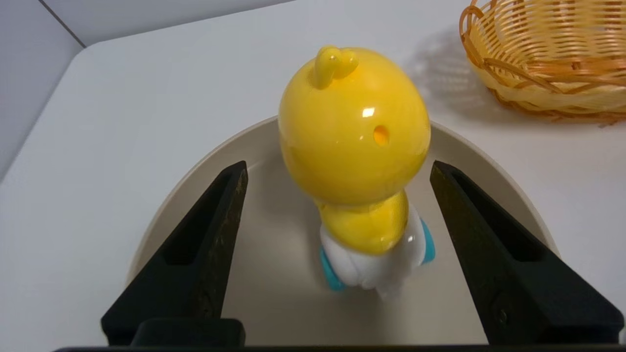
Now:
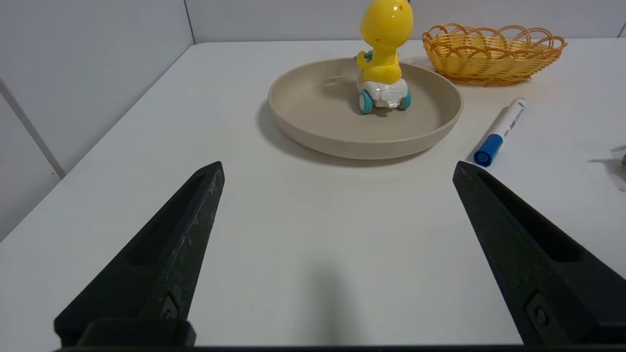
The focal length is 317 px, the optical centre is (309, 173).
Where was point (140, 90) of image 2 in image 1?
out of view
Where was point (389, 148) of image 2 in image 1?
out of view
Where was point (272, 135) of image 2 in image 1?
out of view
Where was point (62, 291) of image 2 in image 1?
out of view
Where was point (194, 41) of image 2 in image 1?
[82, 44]
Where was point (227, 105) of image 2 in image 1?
[95, 250]
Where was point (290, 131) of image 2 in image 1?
out of view
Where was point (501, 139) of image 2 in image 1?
out of view
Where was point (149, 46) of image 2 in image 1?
out of view
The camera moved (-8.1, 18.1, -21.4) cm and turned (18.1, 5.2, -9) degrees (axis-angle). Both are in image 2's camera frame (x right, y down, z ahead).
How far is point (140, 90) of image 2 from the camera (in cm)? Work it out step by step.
In image 1: out of view, so can't triangulate
Depth by eye ~ 43.0 cm
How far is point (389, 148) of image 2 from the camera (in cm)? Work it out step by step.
In image 1: out of view, so can't triangulate
Depth by eye ~ 27.4 cm
